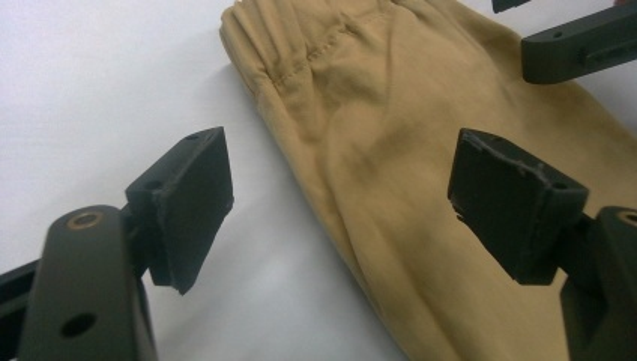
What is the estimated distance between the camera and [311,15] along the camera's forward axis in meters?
0.166

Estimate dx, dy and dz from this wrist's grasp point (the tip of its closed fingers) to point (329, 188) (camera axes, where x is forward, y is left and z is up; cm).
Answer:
(2.7, 0.0, -0.8)

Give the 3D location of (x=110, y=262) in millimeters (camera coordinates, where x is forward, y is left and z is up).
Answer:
(59, 38, -15)

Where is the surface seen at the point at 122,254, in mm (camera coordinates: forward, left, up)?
(61, 37, -14)

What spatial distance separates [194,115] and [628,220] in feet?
0.505

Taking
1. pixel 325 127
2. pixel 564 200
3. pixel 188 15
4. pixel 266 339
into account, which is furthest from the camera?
pixel 188 15

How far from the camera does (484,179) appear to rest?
91mm

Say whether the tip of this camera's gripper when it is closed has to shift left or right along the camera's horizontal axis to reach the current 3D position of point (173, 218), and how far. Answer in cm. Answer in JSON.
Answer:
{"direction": "left", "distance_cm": 3.8}

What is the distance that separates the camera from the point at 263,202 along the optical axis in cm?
14.2

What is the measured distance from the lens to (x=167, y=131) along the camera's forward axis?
0.479 ft

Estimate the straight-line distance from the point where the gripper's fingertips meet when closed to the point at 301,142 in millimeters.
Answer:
40

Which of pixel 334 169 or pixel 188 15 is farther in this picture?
pixel 188 15

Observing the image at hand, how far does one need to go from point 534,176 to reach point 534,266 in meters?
0.023

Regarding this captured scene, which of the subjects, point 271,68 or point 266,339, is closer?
point 266,339

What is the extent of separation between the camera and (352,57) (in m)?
0.169

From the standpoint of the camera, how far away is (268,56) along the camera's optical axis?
15.4 centimetres

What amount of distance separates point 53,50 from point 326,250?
0.156 meters

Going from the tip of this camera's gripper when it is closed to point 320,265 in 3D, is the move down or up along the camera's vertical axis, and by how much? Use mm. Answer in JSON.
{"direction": "down", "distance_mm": 40}

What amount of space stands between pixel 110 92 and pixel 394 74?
0.138 metres

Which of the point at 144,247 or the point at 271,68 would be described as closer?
the point at 144,247

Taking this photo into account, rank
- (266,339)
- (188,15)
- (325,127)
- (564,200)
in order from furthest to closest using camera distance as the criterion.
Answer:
(188,15), (325,127), (266,339), (564,200)

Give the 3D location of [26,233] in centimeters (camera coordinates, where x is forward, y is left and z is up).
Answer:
(11.9, 10.8, -2.0)

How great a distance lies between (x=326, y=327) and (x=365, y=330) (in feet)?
0.052

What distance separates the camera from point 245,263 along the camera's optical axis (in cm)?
13.0

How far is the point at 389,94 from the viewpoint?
6.48 inches

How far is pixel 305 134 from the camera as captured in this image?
0.483ft
